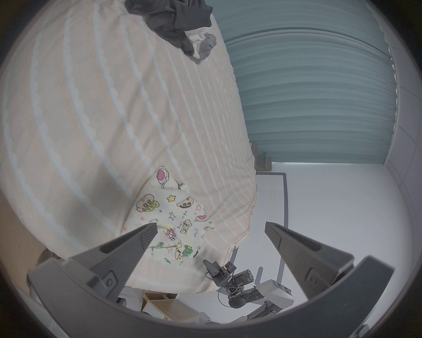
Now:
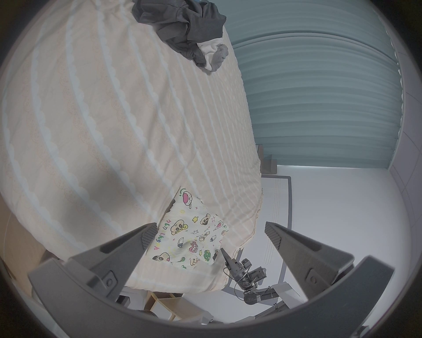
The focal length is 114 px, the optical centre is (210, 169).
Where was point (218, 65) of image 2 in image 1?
[206, 53]
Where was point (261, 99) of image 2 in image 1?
[255, 96]
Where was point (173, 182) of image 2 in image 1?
[153, 161]
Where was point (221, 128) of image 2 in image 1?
[211, 116]
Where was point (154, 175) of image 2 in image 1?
[131, 150]
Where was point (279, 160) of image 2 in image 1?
[273, 157]
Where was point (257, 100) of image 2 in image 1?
[250, 97]
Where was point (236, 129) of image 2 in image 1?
[228, 120]
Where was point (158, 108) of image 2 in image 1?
[141, 86]
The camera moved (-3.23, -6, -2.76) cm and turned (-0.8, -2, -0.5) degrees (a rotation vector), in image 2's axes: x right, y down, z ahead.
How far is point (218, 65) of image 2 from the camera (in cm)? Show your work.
Same point in image 1: (206, 53)
Lens distortion: too large to triangulate
Depth ≈ 37.7 cm
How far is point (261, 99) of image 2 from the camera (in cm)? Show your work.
Same point in image 1: (255, 96)
Lens distortion: too large to triangulate
Depth ≈ 121.0 cm
